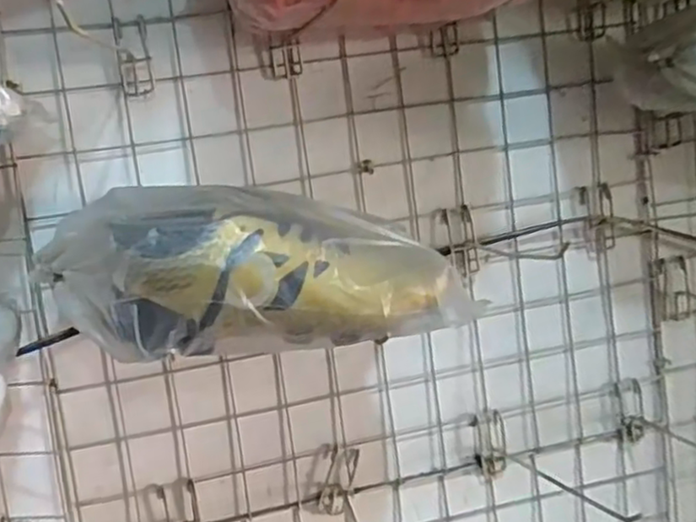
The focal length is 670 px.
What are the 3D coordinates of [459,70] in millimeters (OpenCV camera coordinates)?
(103, -179, 637)

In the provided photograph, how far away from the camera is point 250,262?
16.89 inches

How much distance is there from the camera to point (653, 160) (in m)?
0.712

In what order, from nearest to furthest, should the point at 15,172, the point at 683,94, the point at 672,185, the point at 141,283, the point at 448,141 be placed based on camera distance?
the point at 141,283
the point at 15,172
the point at 683,94
the point at 448,141
the point at 672,185

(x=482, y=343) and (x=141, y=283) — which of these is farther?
(x=482, y=343)

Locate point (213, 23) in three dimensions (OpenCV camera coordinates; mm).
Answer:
(-117, -207, 563)

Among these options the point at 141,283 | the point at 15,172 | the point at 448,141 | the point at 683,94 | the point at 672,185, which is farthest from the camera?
the point at 672,185

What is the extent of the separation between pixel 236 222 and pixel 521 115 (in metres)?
0.352

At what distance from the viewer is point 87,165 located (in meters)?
0.549

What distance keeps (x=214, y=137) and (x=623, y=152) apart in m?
0.409

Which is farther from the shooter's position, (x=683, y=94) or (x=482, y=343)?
(x=482, y=343)

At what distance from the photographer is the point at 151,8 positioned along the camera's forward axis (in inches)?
21.45

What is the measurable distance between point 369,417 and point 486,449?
5.06 inches

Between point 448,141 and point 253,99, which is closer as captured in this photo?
point 253,99

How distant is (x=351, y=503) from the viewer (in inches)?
26.23

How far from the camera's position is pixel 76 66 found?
53.5cm

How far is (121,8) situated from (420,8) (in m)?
0.249

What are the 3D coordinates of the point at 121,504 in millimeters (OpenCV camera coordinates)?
(-207, 222, 603)

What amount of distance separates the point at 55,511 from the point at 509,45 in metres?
0.598

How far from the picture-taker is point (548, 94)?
2.192 ft

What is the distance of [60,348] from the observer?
56.3 cm

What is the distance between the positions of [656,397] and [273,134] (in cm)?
48.9

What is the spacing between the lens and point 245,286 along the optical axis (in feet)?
1.401
